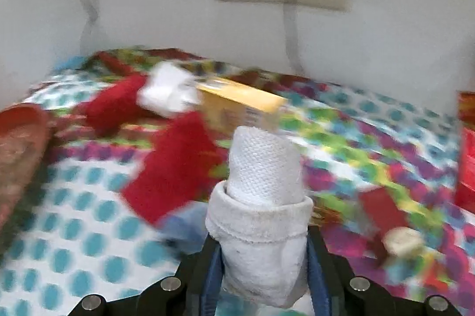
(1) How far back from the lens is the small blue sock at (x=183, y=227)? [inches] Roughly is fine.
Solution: Approximately 6 inches.
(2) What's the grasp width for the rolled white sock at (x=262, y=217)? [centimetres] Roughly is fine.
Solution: roughly 4 centimetres
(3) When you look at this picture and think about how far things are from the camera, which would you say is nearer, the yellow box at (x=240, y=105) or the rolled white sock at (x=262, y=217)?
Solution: Looks like the rolled white sock.
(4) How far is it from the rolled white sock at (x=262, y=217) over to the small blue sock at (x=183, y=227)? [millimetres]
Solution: About 83 millimetres.
